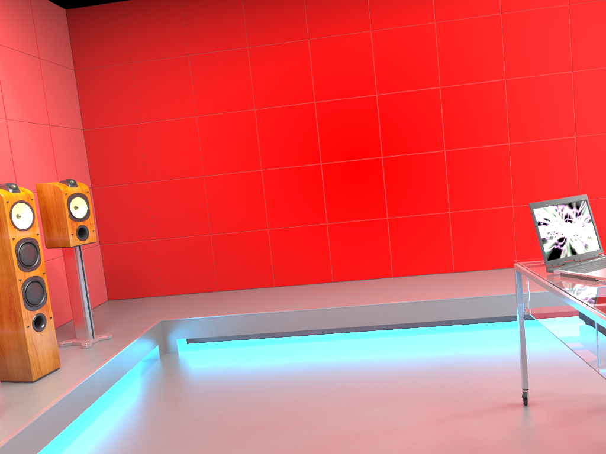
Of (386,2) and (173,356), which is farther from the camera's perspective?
(386,2)

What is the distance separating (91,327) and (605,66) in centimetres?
418

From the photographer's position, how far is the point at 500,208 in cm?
422

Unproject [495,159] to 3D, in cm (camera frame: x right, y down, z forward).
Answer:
(153, -53, 418)

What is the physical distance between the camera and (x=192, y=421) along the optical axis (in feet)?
8.77

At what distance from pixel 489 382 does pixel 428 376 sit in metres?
0.33

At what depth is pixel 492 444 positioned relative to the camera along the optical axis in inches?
85.4

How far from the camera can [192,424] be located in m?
2.64

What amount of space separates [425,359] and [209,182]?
2307 mm

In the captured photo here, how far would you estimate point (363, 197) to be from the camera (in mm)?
4317

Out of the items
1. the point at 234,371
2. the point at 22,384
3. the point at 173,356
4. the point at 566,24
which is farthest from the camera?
the point at 566,24

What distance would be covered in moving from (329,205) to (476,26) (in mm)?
1799

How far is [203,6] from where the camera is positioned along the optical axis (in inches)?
168

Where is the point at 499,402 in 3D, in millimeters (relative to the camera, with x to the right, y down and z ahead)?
(946, 846, 2531)

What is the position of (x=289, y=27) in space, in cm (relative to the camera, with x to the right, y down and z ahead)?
(-11, -161, 422)

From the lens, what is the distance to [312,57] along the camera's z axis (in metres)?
4.23

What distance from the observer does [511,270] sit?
4177 millimetres

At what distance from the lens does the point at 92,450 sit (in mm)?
2480

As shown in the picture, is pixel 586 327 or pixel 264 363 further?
pixel 264 363

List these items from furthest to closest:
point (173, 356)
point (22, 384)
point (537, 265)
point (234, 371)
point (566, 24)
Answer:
1. point (566, 24)
2. point (173, 356)
3. point (234, 371)
4. point (22, 384)
5. point (537, 265)

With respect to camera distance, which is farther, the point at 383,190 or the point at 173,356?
the point at 383,190

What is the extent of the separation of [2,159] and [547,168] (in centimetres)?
396

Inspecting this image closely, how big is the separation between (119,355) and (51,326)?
43 centimetres
